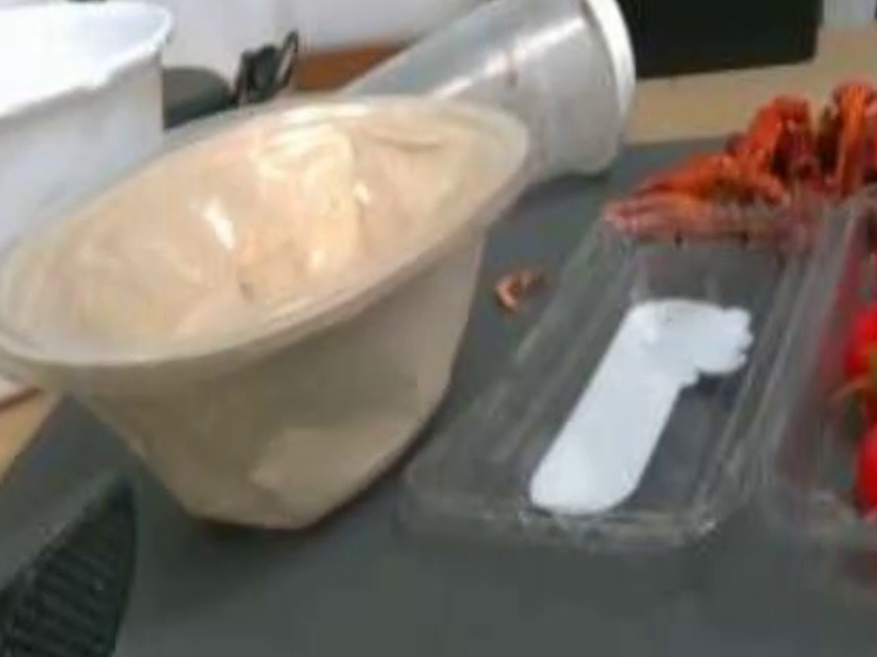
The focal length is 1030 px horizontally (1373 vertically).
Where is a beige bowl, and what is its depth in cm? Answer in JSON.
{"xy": [324, 322], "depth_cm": 25.6}
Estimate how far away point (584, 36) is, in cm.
49.6
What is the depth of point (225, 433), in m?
0.274
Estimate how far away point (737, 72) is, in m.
0.702
